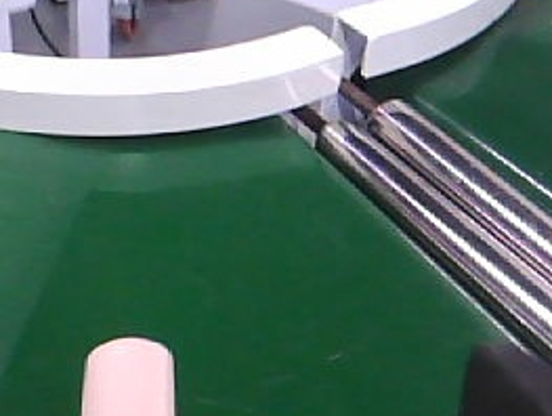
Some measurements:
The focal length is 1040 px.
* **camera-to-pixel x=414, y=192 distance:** 64.1 centimeters.
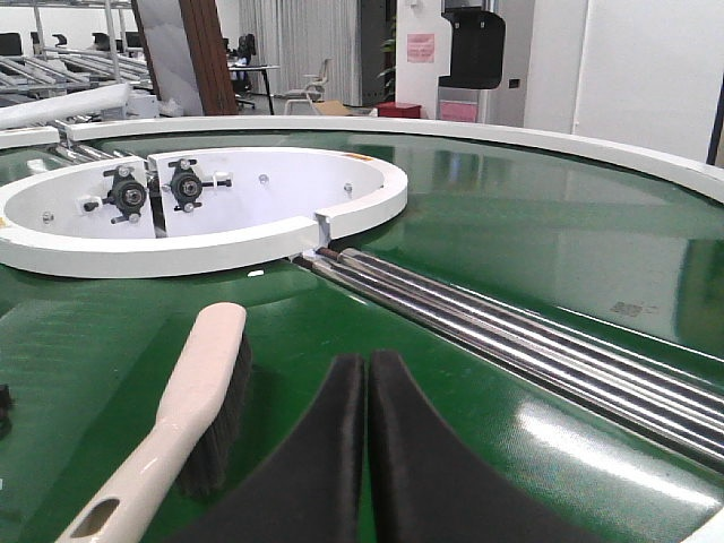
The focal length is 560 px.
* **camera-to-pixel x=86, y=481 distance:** 34.3 centimeters.
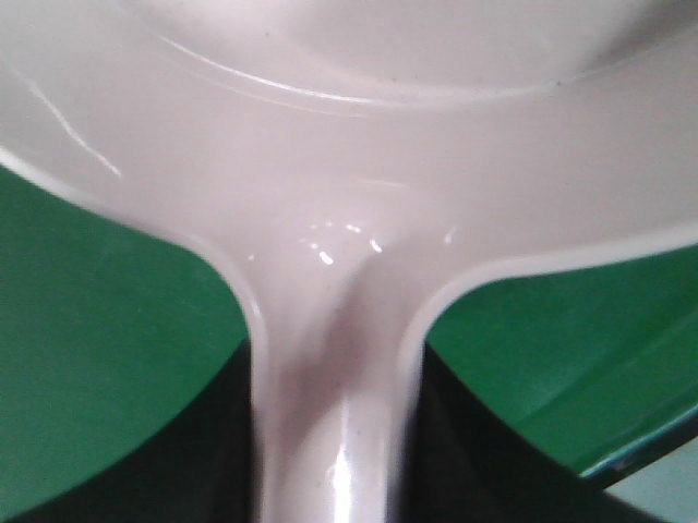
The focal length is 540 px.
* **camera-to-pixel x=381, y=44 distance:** 11.3 centimeters.
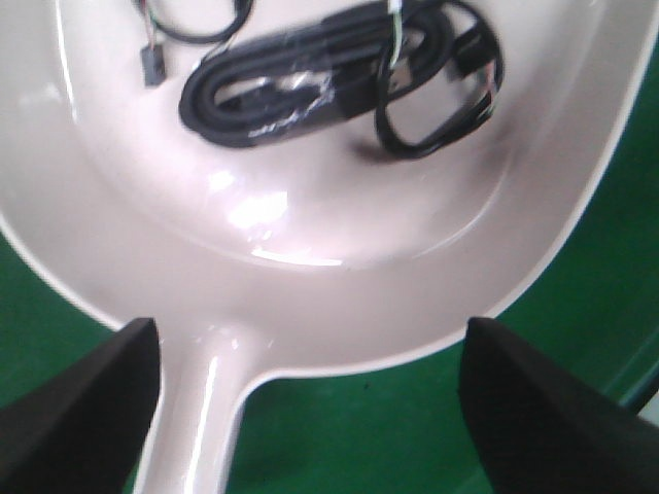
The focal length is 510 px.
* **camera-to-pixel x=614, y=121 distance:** 15.3 centimeters.
